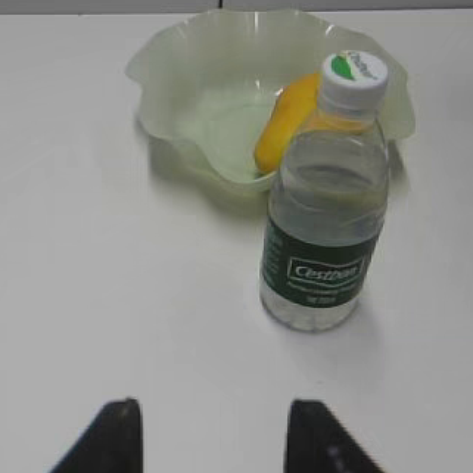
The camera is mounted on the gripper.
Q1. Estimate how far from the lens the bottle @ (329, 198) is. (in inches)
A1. 14.4 in

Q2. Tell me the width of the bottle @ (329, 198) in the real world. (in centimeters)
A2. 5.8 cm

